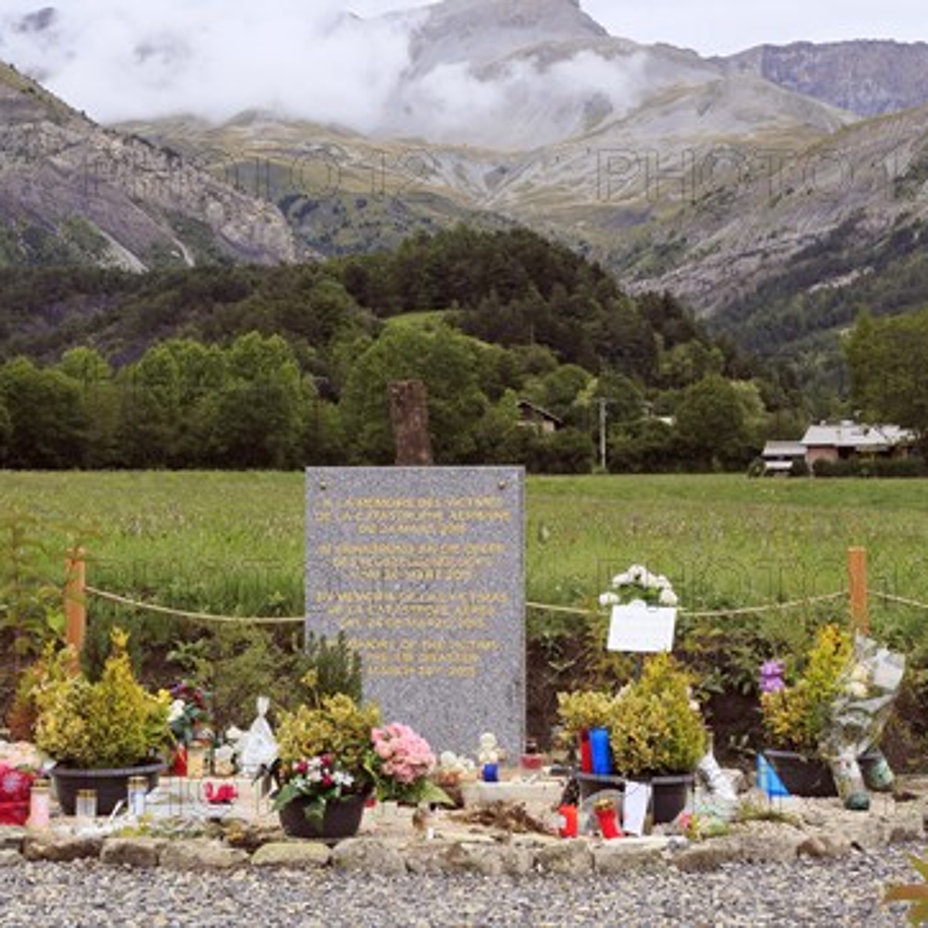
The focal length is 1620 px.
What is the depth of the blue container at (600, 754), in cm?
1306.2
